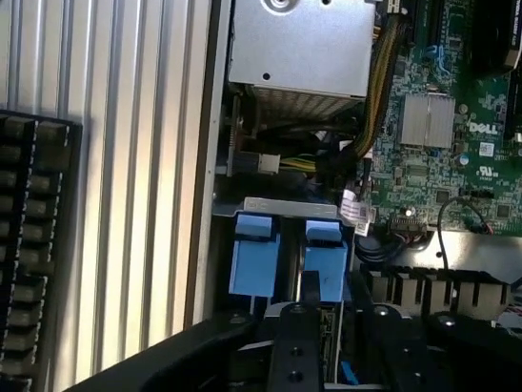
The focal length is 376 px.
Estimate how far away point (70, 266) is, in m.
0.326
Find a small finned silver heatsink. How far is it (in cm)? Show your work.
Pixel: (426, 120)
Endpoints: (424, 146), (429, 93)
Apparent size = √((429 − 424)² + (146 − 93)²) = 53 px
True size ≈ 4.5 cm
Distance = focal length × true size / apparent size = 376 × 4.5 / 53 = 31.9 cm
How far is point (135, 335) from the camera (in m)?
0.339
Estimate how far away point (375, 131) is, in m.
0.243
